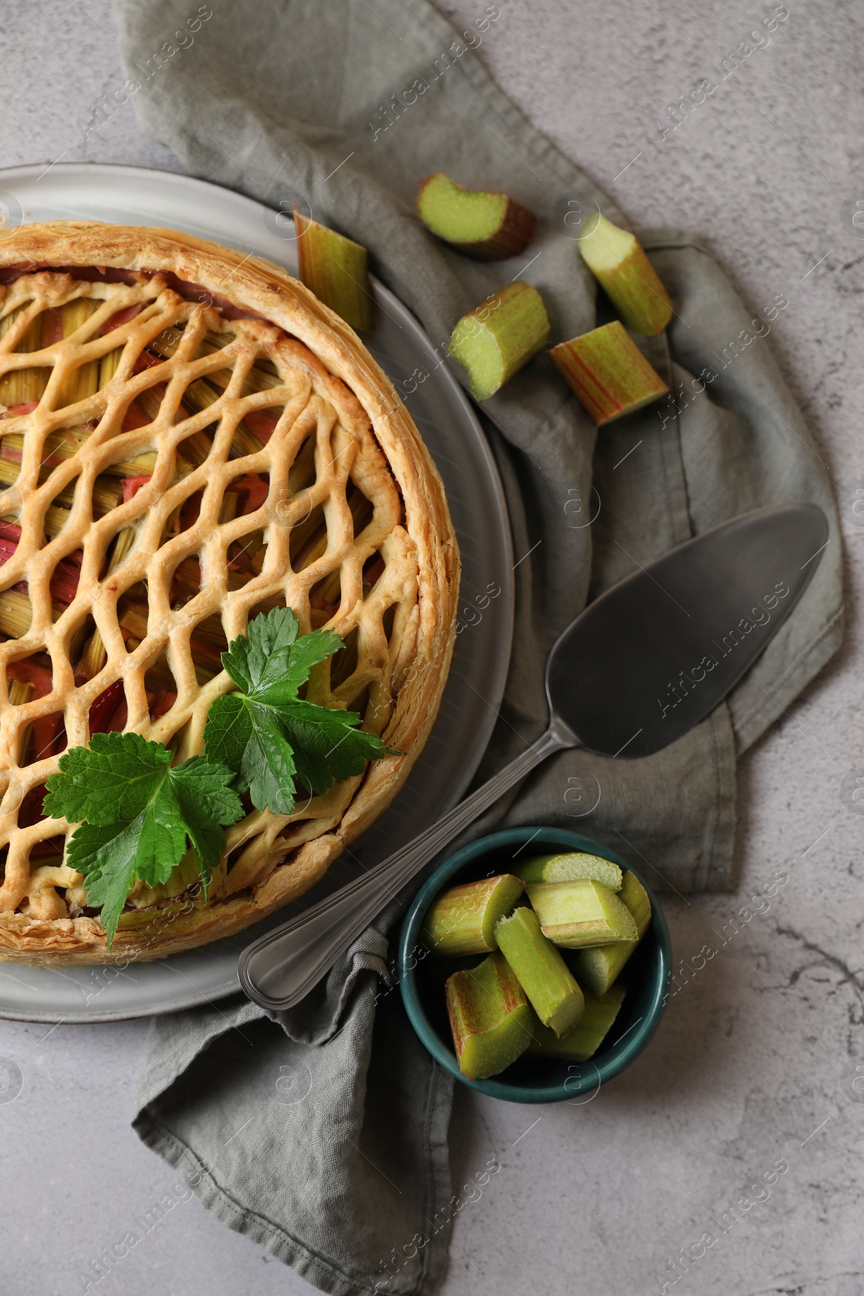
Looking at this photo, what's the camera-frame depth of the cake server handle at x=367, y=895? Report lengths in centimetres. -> 39.7 cm, roughly.
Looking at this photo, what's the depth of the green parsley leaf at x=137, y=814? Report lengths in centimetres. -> 32.8 cm, roughly.
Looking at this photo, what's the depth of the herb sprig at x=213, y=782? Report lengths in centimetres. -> 33.1 cm, roughly.
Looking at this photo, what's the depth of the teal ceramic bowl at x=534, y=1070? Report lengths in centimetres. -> 40.1 cm, roughly.
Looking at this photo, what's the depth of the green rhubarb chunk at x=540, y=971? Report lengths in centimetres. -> 38.2 cm, roughly.
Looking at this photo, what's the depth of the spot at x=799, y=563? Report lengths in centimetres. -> 43.5 cm, roughly.
